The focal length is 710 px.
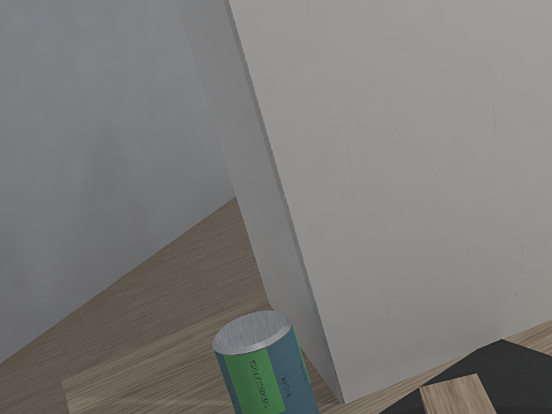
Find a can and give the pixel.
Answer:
[268, 381]

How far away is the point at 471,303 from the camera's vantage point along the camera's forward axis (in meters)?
0.690

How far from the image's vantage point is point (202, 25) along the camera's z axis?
719 mm

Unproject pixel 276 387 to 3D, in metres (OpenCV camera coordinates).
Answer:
(0.000, 0.156, 0.612)

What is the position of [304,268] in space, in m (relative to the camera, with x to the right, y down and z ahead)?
(0.026, 0.055, 0.644)

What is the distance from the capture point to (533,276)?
0.702 meters

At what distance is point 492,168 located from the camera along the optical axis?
66.6 centimetres

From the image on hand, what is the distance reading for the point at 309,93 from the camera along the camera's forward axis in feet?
1.993

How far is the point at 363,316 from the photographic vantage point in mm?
664

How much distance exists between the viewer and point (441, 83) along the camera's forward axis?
2.083 ft

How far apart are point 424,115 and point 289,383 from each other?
0.265m

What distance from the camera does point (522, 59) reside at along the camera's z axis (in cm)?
65.0
